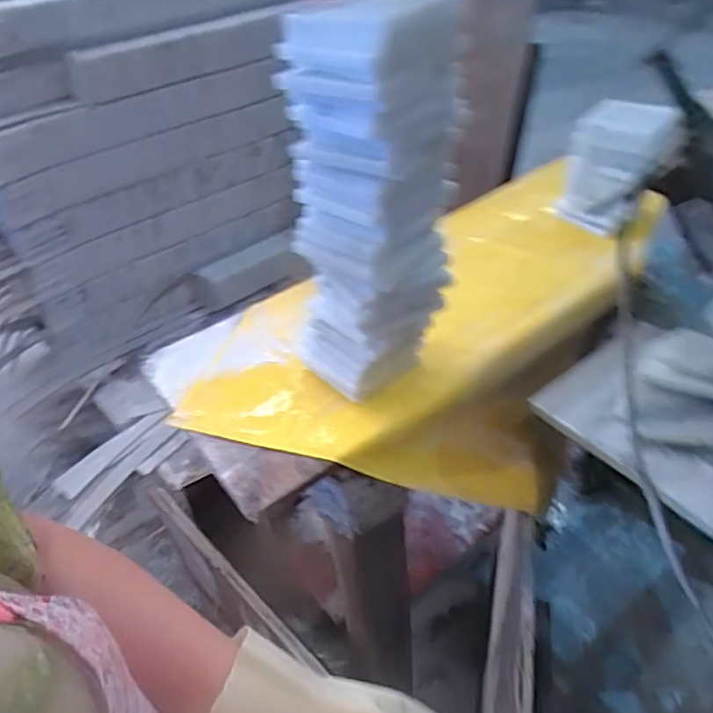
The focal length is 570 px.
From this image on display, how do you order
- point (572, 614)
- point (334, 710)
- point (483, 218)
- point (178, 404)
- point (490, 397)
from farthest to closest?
1. point (572, 614)
2. point (483, 218)
3. point (490, 397)
4. point (178, 404)
5. point (334, 710)

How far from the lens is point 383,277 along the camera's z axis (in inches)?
20.97

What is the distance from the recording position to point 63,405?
5.506 ft

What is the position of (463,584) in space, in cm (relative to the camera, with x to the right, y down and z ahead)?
(23.7, 50.6, 126.9)

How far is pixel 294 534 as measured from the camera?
3.574ft

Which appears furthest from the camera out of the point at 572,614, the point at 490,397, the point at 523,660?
the point at 572,614

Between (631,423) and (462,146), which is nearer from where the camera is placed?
(631,423)

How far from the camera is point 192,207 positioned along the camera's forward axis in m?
1.64

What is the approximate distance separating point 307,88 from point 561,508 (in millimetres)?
1256

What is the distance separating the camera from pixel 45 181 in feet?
4.62

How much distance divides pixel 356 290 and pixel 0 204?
1.27 metres

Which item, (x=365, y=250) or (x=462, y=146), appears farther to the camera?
(x=462, y=146)

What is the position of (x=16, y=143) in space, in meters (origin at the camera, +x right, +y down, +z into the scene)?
(-0.846, -0.530, 1.362)

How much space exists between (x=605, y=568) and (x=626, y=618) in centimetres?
14.2

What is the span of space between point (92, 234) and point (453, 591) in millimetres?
1263

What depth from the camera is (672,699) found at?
3.520 feet

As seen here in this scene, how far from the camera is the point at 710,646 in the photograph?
1.19 meters

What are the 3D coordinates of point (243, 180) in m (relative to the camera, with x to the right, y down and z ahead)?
(-0.350, -0.544, 1.732)

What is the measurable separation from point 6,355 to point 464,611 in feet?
4.82

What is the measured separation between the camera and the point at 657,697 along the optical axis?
108.6cm

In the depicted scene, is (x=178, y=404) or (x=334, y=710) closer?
(x=334, y=710)

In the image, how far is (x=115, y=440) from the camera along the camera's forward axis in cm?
133.2

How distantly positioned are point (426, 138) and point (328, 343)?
0.861ft
